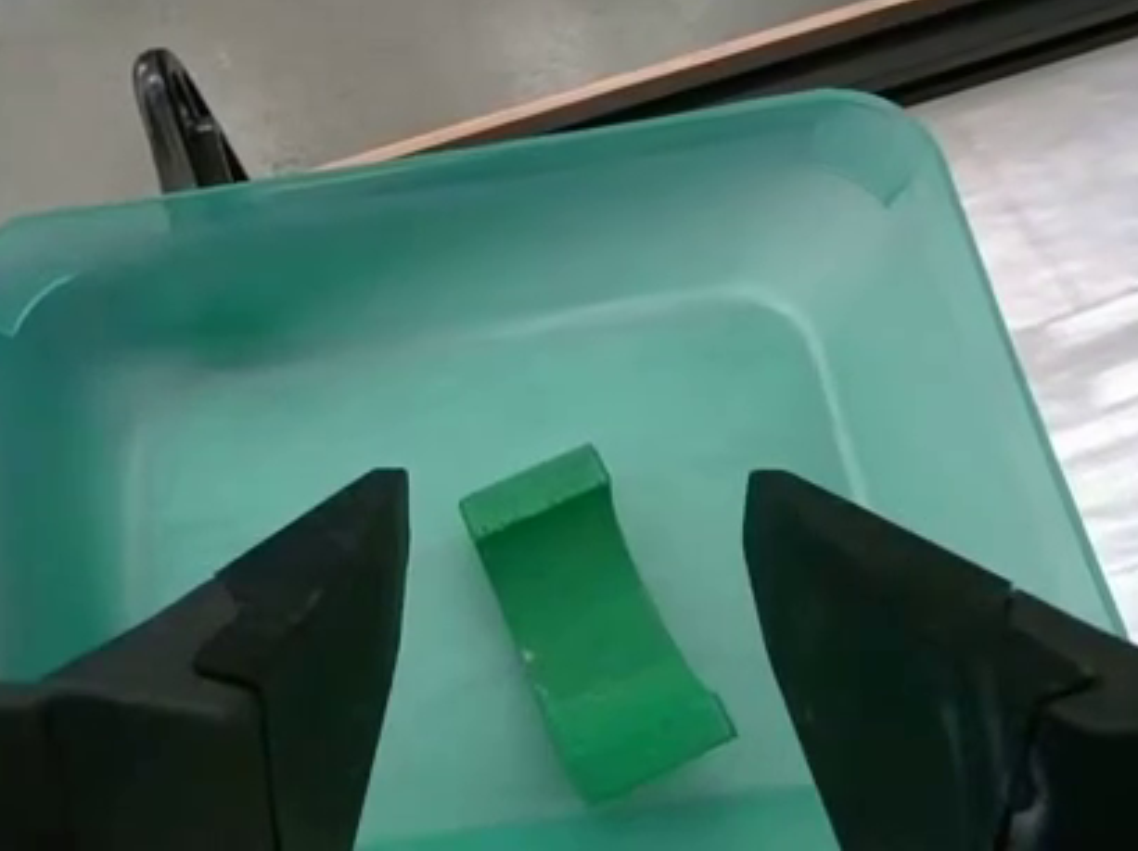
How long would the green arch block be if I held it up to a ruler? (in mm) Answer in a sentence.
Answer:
That's around 62 millimeters.
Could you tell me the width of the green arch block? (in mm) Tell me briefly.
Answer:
About 29 millimeters, judging by the image.
